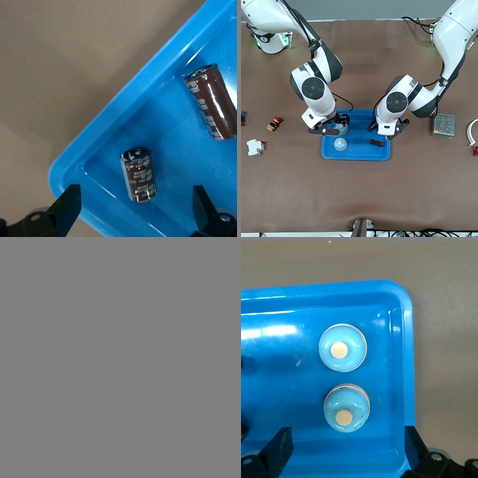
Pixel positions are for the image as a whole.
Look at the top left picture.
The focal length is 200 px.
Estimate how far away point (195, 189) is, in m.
0.14
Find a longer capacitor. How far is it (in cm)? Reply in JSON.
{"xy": [212, 101], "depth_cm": 16.1}
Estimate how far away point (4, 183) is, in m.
0.23
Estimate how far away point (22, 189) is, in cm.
22.9
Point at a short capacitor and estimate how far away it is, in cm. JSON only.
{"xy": [138, 174], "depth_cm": 18.4}
